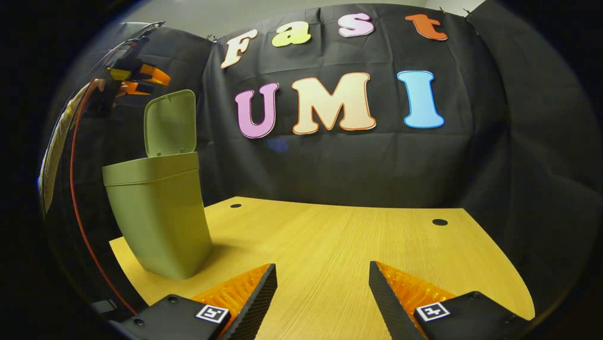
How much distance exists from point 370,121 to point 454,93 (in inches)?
15.05

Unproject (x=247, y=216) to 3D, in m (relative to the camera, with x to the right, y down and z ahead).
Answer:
(-0.191, 0.178, 0.647)

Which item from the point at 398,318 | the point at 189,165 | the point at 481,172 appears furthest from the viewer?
the point at 481,172

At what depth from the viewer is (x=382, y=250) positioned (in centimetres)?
35.8

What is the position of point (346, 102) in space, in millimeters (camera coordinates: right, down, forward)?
(170, -307, 718)

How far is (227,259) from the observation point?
361mm

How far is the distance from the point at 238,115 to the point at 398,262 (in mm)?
995

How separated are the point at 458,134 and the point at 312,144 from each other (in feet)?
1.918

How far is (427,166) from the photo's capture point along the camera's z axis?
60.0 cm

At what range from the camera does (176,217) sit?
0.939ft

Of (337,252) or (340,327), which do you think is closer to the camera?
(340,327)

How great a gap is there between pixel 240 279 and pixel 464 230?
55.5cm

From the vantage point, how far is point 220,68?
103.0 cm

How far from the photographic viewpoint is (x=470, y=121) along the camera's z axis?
19.94 inches

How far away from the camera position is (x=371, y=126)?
0.683 m

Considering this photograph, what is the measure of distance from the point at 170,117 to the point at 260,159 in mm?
555

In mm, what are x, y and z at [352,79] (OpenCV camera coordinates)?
(195, -426, 700)

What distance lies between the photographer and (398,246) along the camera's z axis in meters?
0.361

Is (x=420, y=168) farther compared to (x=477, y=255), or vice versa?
(x=420, y=168)

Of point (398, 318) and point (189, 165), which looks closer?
point (398, 318)

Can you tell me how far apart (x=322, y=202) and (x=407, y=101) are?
576mm

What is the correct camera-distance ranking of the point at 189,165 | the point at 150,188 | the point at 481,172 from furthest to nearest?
the point at 481,172 → the point at 189,165 → the point at 150,188

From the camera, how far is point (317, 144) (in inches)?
30.81
